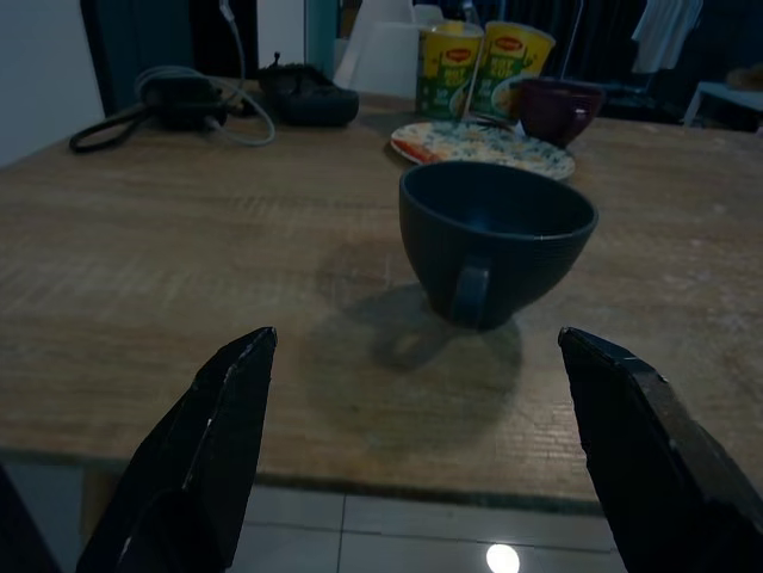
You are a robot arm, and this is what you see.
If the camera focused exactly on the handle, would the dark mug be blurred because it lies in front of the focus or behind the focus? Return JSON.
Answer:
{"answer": "behind the focus"}
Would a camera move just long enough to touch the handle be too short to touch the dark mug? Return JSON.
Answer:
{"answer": "yes"}
